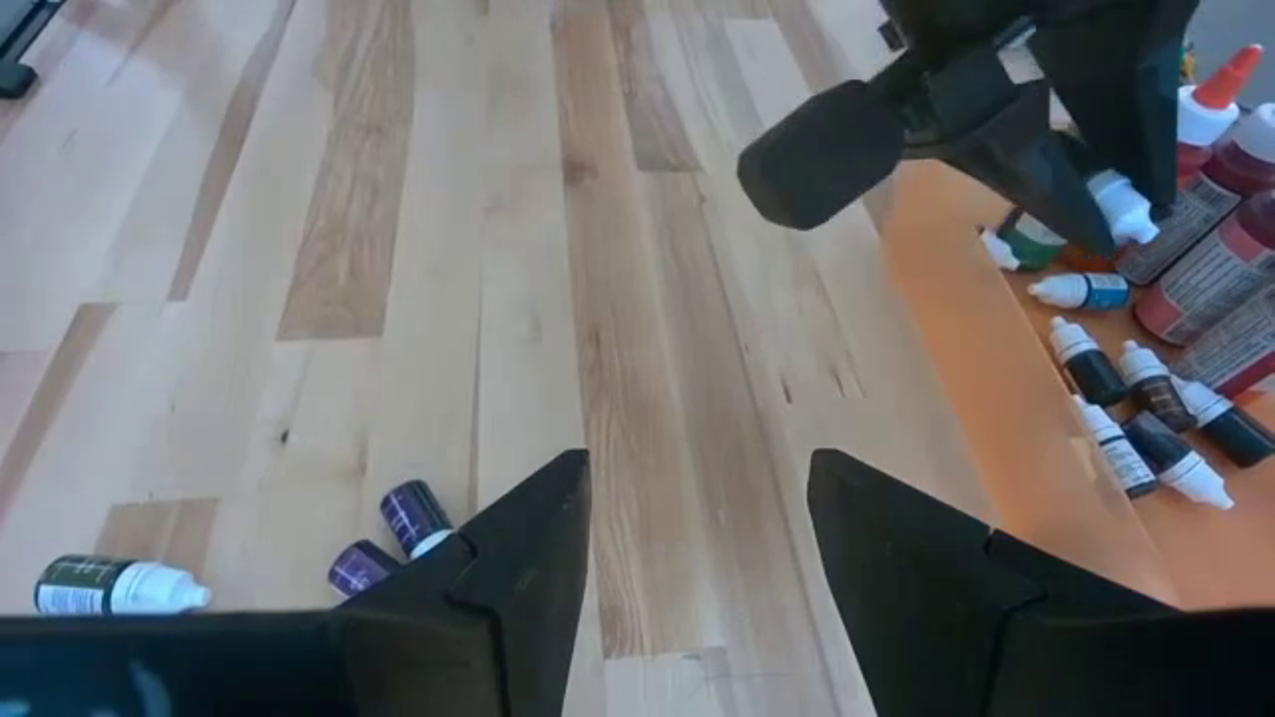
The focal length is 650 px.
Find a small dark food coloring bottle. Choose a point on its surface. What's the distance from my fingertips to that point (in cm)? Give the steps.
Where the fingertips would meet: pixel (702, 474), depth: about 10.9 cm
Small dark food coloring bottle: pixel (1096, 377), depth: about 29.6 cm
Ahead = object depth - fingertip depth = 29.6 - 10.9 = 18.7 cm
Right of the fingertips: about 20.0 cm
Down from the fingertips: about -1.2 cm
Distance = sqrt(ahead^2 + right^2 + down^2) = sqrt(18.7^2 + 20.0^2 + (-1.2)^2) = 27.4 cm
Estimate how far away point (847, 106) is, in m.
0.181
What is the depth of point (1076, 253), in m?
0.349
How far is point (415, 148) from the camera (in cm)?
37.3
